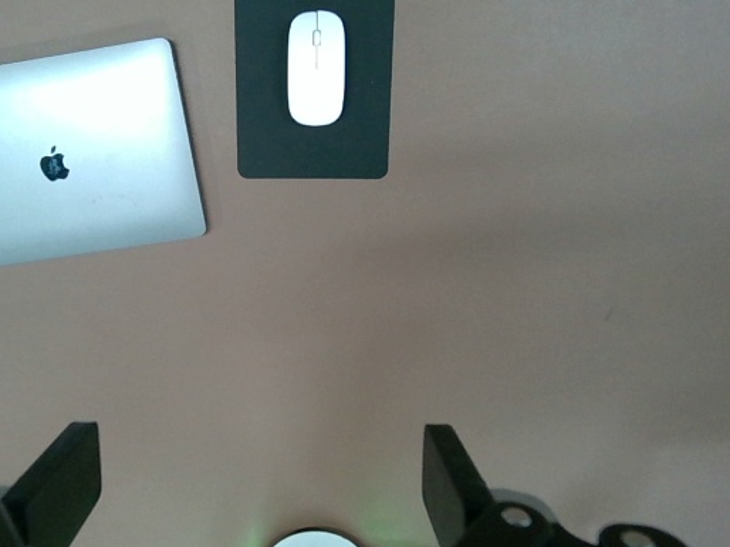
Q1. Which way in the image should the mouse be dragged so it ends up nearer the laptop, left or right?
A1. left

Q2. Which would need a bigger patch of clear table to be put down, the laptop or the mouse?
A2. the laptop

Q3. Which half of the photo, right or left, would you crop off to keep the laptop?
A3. right

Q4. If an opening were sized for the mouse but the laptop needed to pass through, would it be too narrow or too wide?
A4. too narrow

